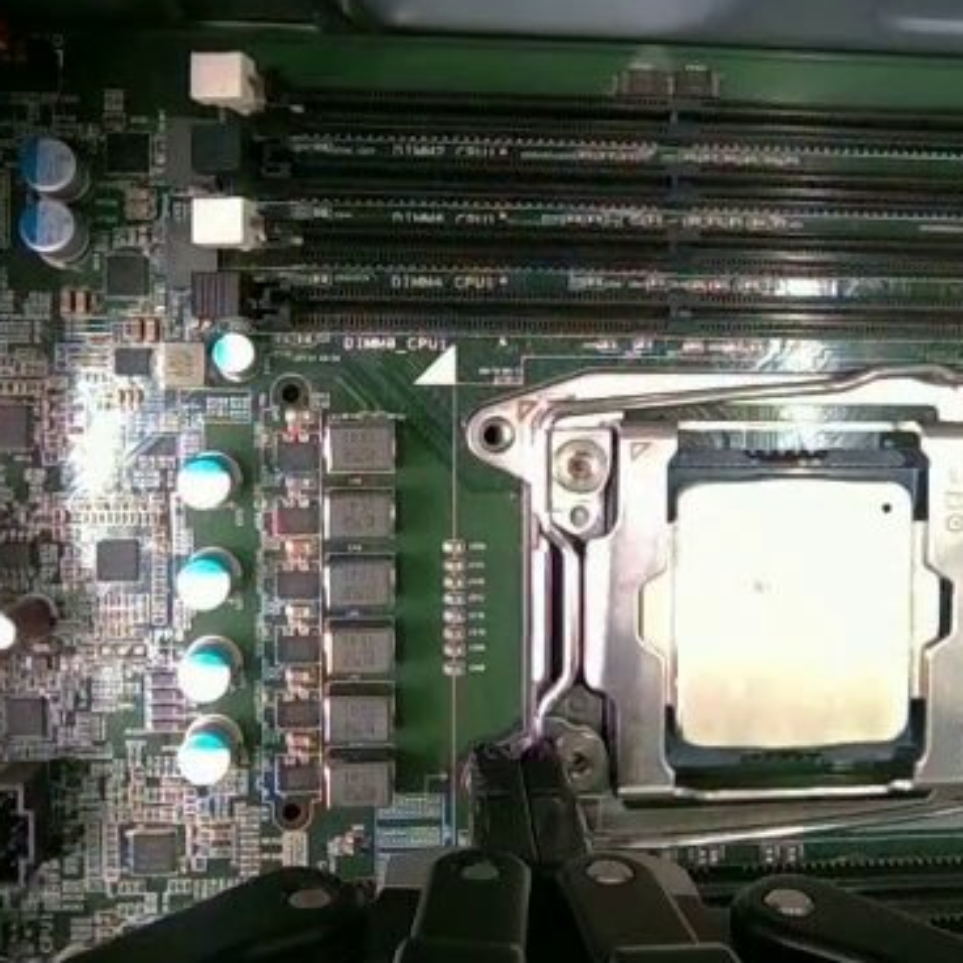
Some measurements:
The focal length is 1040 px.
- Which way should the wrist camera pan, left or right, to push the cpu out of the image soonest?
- Left.
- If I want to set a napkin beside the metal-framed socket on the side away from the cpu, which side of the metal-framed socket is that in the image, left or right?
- Left.
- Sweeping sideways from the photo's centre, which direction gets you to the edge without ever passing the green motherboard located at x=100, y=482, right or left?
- Right.
